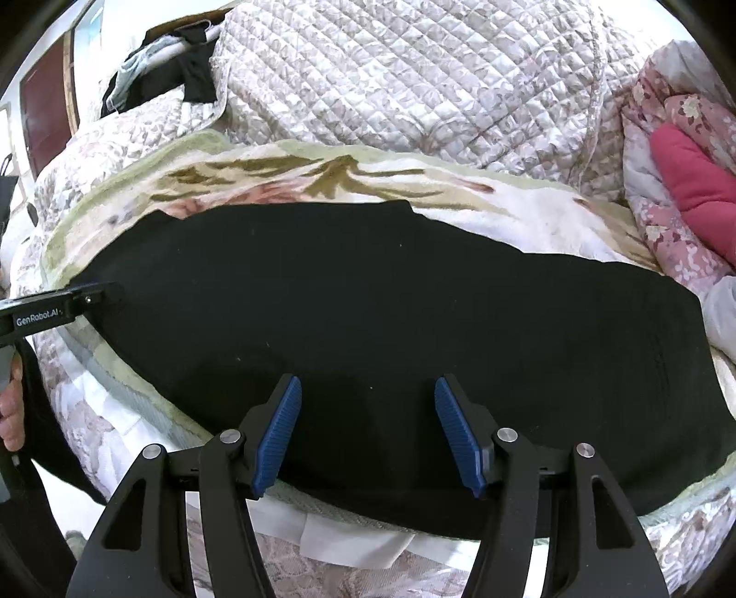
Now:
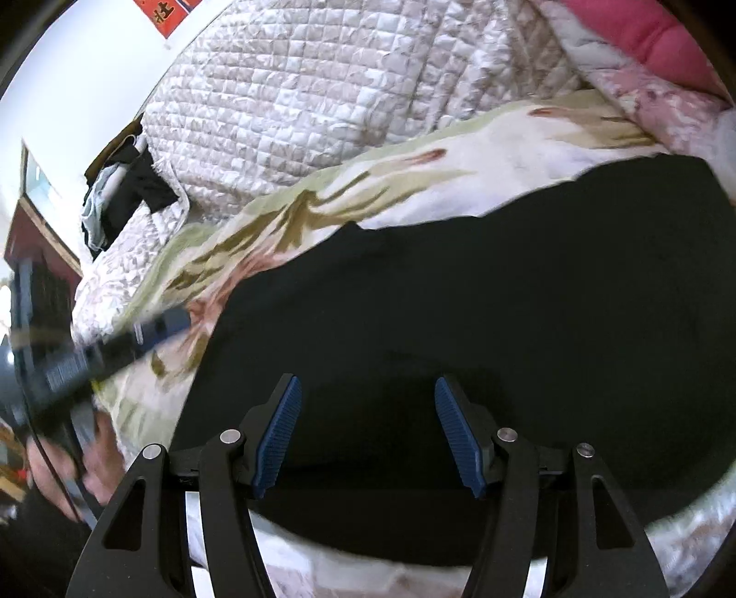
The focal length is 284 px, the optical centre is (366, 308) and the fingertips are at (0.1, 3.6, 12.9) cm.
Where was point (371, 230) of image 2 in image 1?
[423, 216]
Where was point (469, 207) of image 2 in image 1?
[512, 242]
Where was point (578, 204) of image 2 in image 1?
[602, 281]
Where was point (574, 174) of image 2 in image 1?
[601, 260]
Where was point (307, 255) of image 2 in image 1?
[347, 208]
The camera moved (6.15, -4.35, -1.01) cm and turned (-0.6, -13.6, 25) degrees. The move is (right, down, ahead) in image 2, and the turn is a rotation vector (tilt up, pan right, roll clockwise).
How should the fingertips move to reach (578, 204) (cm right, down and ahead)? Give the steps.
Match in image 1: (602, 281)
Lens distortion: too large to triangulate
Estimated depth ≈ 11.8 cm
Right of the camera ≈ 11.9 cm
Down from the camera ≈ -5.9 cm
From the fingertips = (right, down, depth) − fingertips = (11.9, -5.9, 11.8) − (0.1, 3.6, 12.9) = (11.8, -9.5, -1.1) cm
Between the fingers? no
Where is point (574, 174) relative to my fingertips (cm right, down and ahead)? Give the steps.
Match in image 1: (601, 260)
Lens distortion: too large to triangulate
Estimated depth ≈ 14.5 cm
Right of the camera ≈ 14.9 cm
Down from the camera ≈ -9.6 cm
From the fingertips = (right, down, depth) − fingertips = (14.9, -9.6, 14.5) − (0.1, 3.6, 12.9) = (14.8, -13.2, 1.6) cm
Between the fingers? no
